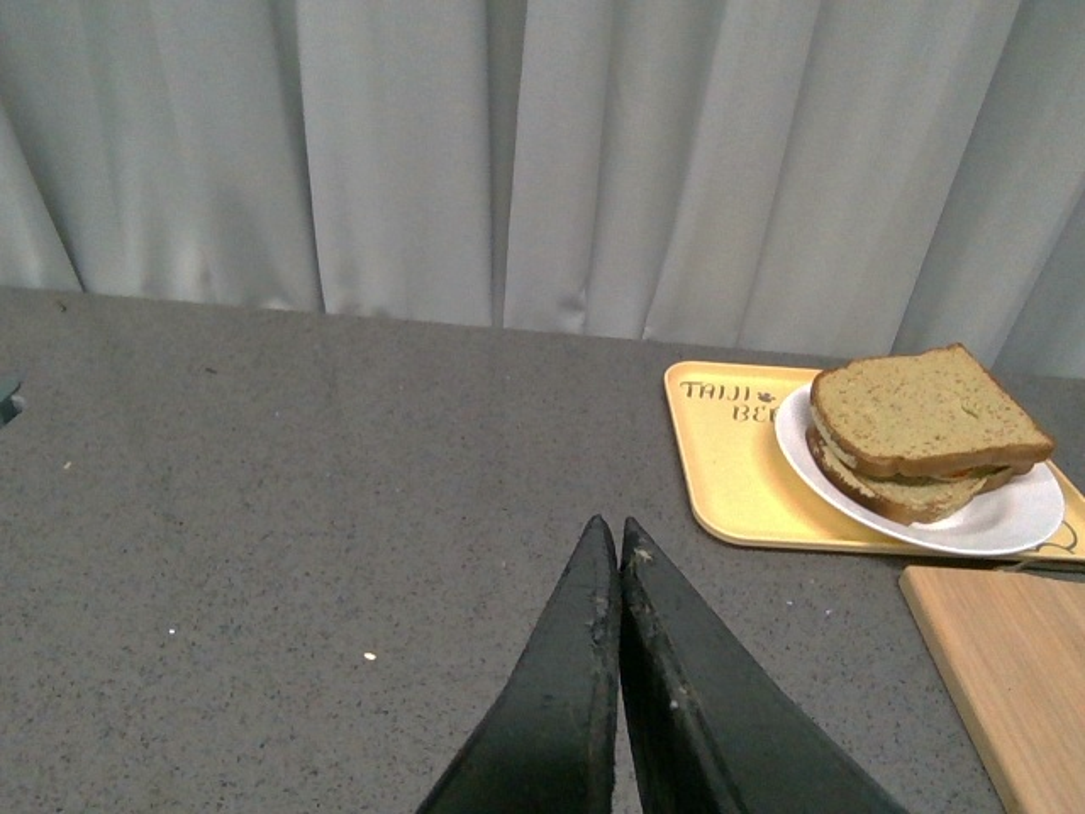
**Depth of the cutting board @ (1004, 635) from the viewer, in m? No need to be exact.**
Looks like 0.40 m.

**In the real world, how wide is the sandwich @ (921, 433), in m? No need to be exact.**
My estimate is 0.15 m.

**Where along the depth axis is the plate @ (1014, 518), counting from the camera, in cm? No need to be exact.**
Its depth is about 47 cm.

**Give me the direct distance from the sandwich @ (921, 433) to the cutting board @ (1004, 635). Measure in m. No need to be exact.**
roughly 0.14 m

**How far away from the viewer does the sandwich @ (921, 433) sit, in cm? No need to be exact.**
It's about 48 cm away.

